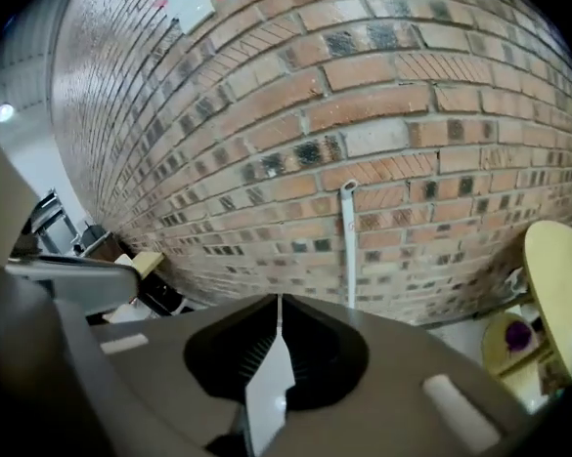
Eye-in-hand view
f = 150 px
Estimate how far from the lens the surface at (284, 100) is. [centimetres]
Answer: around 21.3 cm
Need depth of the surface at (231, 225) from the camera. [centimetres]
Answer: around 45.0 cm
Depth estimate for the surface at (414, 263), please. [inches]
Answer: around 13.7 in
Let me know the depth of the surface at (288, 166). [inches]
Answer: around 11.4 in
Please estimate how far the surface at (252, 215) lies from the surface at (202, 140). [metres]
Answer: around 0.234 m
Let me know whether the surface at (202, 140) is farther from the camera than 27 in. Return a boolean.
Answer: false
